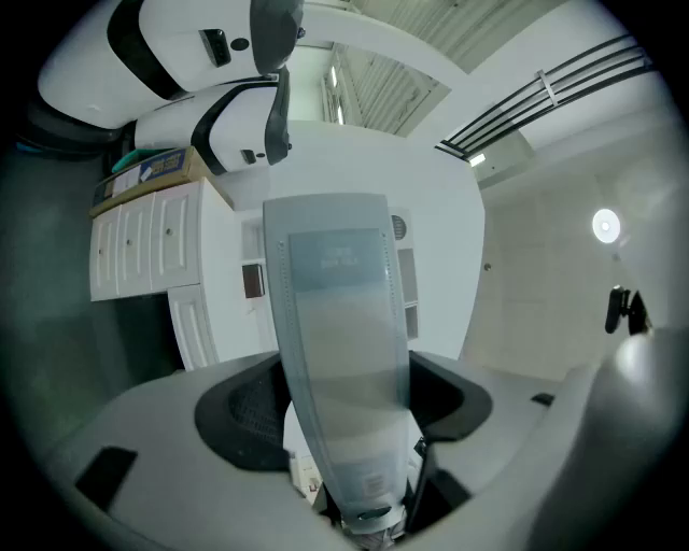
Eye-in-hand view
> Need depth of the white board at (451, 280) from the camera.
62.1 inches
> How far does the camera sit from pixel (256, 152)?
27.9 inches
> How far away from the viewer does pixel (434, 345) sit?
58.8 inches
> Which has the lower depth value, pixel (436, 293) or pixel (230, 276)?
Pixel (230, 276)
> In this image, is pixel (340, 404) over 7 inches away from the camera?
No
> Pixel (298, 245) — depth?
3.3 inches
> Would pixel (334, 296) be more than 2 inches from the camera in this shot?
Yes
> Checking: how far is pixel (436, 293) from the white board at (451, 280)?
11.2 inches
